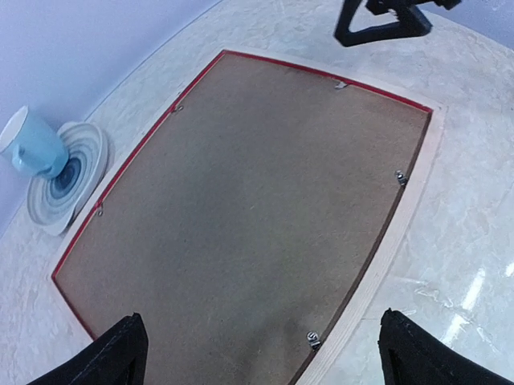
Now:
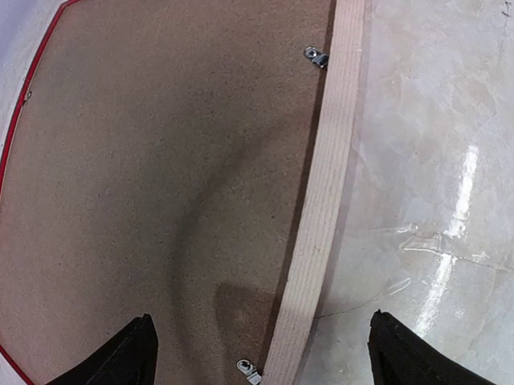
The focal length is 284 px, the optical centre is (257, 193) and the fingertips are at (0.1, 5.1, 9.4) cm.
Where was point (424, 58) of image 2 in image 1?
[456, 193]
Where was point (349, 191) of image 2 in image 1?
[397, 253]
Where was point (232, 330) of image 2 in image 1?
[312, 311]
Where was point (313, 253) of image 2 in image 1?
[374, 277]
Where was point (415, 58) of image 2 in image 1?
[451, 192]
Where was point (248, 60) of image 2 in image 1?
[363, 165]
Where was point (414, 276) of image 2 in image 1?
[419, 308]
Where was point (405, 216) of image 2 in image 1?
[422, 275]
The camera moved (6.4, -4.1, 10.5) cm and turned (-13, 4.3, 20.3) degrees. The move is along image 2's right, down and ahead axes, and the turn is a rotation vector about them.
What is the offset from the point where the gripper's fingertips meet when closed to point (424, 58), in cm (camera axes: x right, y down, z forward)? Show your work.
In image 1: (456, 193)
Lens distortion: too large to triangulate
Depth by eye ≈ 13.0 cm
Right of the camera ≈ 9.5 cm
Down from the camera ≈ -7.7 cm
From the fingertips = (right, down, depth) - fingertips = (9.5, -7.7, 13.0) - (0.1, 5.1, 9.4) = (9.4, -12.8, 3.6) cm
Between the fingers? no
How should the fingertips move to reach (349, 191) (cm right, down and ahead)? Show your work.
In image 1: (397, 253)
Lens distortion: significant, but it mostly cancels in the depth
Without the rotation = (397, 253) rotated by (13, -4.3, -20.3) degrees = (372, 142)
Parallax in y = 142 - 191 = -49 px
Pixels from centre = 142 - 193 = -51 px
Depth = (focal length * move down - pixels from centre * move ahead) / parallax = (284 * (-4.1) - (-51) * 10.5) / (-49) = (-1164.4 - (-535.5)) / (-49) = -628.9 / (-49) = 12.8 cm
Right of the camera ≈ 4.3 cm
Down from the camera ≈ -0.1 cm
From the fingertips = (right, down, depth) - fingertips = (4.3, -0.1, 12.8) - (0.1, 5.1, 9.4) = (4.2, -5.2, 3.4) cm
Between the fingers? no
